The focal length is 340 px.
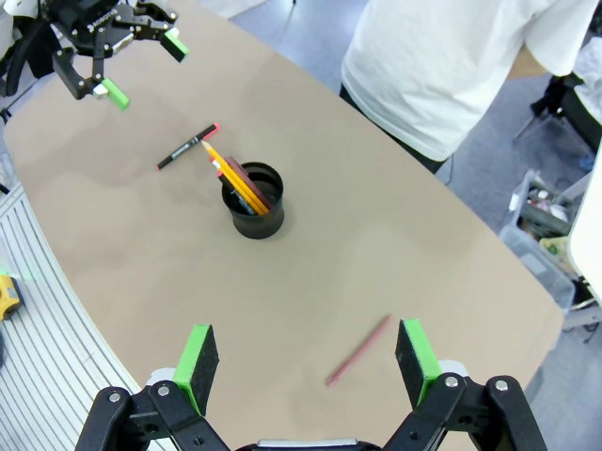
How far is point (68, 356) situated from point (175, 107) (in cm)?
56.7

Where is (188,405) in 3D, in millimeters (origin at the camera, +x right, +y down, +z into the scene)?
(-34, 51, 89)

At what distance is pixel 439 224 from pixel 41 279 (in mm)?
839

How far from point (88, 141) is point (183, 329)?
0.427m

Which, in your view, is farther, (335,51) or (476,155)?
(335,51)

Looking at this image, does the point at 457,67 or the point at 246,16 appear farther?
the point at 246,16

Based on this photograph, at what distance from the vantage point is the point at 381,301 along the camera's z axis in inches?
19.86

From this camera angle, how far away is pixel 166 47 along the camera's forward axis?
334mm

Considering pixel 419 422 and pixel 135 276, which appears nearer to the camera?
pixel 419 422

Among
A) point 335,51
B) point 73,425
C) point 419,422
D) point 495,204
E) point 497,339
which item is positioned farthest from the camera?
point 335,51

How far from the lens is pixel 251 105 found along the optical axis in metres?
0.612

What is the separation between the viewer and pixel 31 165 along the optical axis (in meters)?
0.560

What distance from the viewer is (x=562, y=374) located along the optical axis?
1.347 meters

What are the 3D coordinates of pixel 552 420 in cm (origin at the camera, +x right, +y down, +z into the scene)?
(134.7, 100.0, 126.6)

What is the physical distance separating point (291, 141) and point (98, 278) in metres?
0.409

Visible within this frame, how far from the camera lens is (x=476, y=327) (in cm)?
49.3

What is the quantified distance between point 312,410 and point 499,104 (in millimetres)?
2191

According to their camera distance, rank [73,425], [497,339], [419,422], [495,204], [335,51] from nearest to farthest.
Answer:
[419,422]
[497,339]
[73,425]
[495,204]
[335,51]

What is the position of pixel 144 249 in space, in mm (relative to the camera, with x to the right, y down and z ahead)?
(-255, 25, 517)

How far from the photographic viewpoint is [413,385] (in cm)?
10.8

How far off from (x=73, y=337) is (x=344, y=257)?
0.580 metres

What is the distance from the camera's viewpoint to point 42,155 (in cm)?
56.8

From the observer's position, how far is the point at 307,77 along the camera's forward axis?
638 mm
